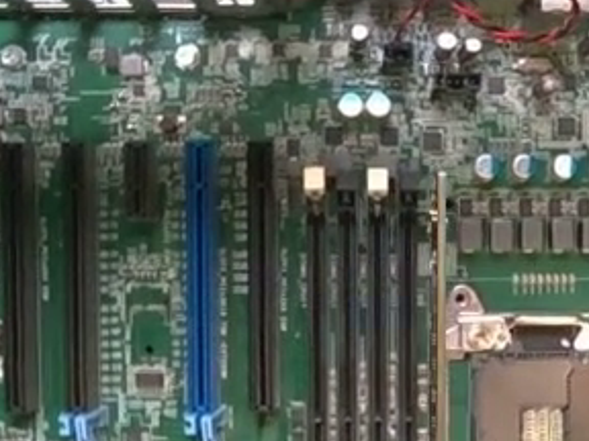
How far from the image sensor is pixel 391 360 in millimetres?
273

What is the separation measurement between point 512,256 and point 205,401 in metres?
0.115

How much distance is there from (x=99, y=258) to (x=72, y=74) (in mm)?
63

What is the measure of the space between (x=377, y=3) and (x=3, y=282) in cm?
15.8

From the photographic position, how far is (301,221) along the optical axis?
0.279 meters

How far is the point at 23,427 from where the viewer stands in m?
0.283

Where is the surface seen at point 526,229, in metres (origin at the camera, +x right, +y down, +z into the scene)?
(0.079, 0.003, 0.267)

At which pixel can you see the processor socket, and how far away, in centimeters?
[545,427], 26.8 centimeters

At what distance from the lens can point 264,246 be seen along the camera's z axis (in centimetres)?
27.1

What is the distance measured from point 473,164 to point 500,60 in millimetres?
37

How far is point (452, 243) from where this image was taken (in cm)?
27.4

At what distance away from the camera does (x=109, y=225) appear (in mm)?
284

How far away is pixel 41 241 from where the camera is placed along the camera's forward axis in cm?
28.5

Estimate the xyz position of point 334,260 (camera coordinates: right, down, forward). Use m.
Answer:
(0.014, 0.014, 0.276)

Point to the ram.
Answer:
(442, 366)

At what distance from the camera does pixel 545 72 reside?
0.273 meters
